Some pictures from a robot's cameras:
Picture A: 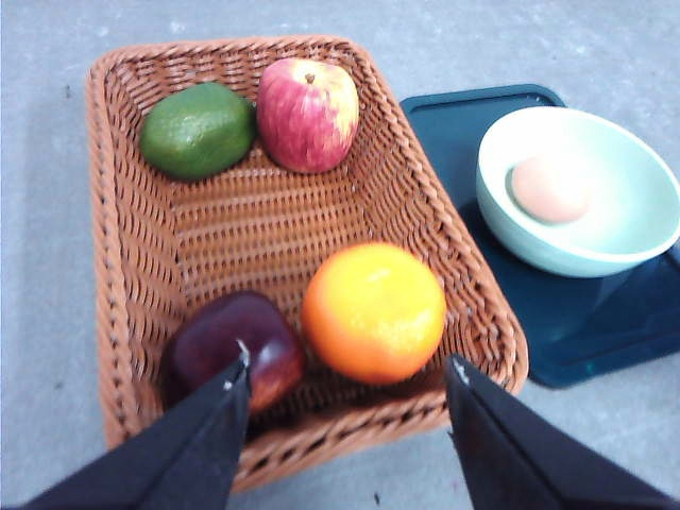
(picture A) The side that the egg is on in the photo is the right.
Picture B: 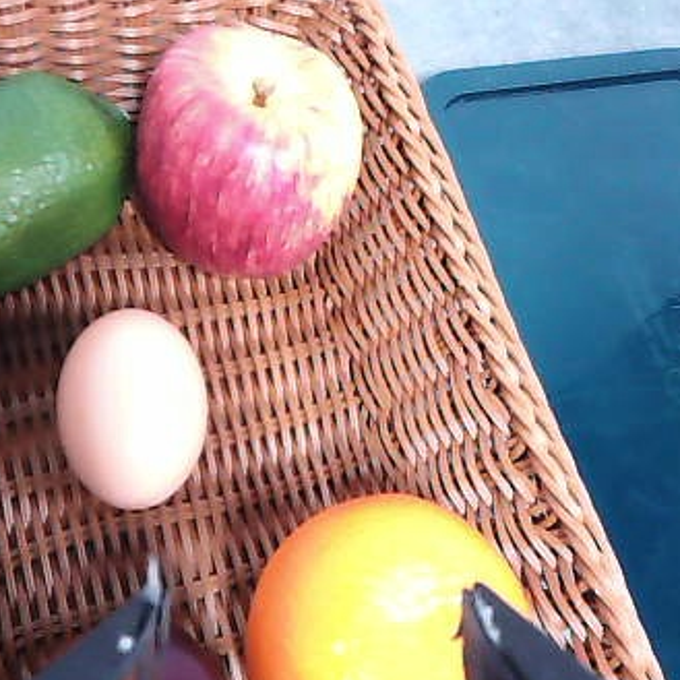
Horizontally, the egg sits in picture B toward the left.
